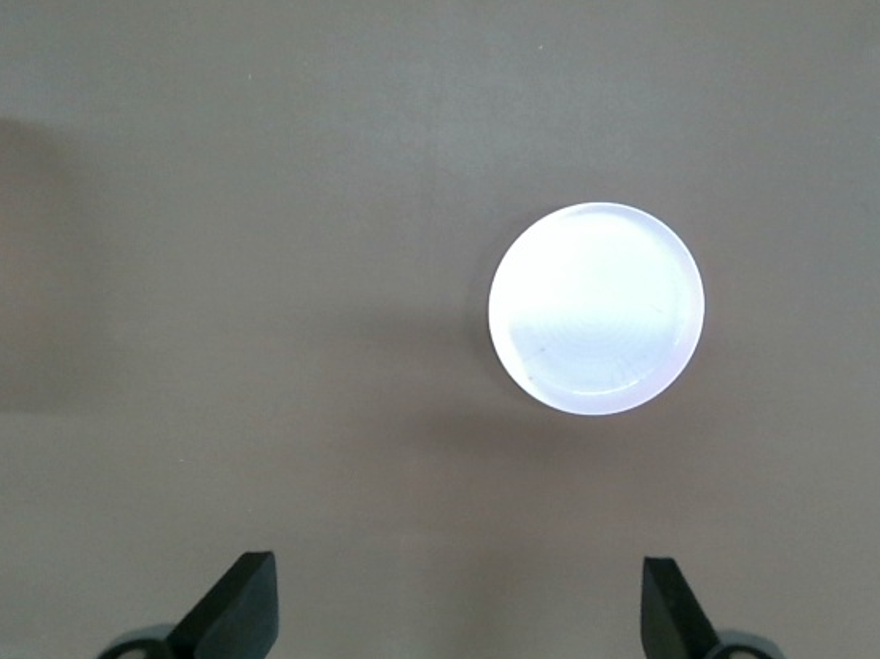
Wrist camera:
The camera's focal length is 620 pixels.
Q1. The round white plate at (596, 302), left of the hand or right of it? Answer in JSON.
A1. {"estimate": "right"}

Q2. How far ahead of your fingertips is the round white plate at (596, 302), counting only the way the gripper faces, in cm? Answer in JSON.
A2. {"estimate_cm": 38.6}

